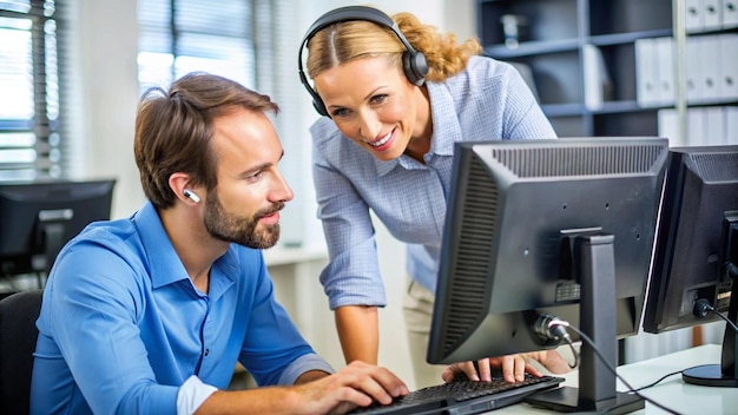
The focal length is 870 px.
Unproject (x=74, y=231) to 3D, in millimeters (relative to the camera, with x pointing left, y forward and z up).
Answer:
(1062, 3160, -87)

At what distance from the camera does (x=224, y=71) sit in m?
4.71

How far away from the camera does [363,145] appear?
173 cm

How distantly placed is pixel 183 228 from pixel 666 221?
0.84m

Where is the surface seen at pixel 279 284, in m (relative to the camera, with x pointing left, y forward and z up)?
(0.48, 4.74, -0.42)

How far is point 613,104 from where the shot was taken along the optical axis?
14.9ft

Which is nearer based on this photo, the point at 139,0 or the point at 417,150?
the point at 417,150

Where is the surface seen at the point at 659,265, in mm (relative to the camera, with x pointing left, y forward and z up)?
(-486, 1462, -98)

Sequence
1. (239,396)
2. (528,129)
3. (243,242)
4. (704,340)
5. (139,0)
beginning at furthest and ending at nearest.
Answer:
(139,0) > (704,340) > (528,129) > (243,242) > (239,396)

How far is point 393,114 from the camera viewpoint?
1692 millimetres

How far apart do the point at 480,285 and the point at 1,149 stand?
3235 millimetres

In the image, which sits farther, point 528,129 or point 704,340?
point 704,340

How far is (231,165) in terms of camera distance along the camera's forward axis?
1558 millimetres

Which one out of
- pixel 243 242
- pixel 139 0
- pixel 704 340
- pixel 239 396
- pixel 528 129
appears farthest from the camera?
pixel 139 0

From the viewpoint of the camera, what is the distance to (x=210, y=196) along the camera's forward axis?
1.57 metres

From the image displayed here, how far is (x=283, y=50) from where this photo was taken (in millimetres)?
4910

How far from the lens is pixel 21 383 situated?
4.83ft

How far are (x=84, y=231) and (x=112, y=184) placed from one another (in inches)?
71.7

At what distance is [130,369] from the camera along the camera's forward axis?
131 centimetres

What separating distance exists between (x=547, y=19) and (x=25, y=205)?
3086mm

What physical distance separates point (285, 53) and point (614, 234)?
3.79 metres

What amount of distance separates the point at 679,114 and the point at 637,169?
3.00m
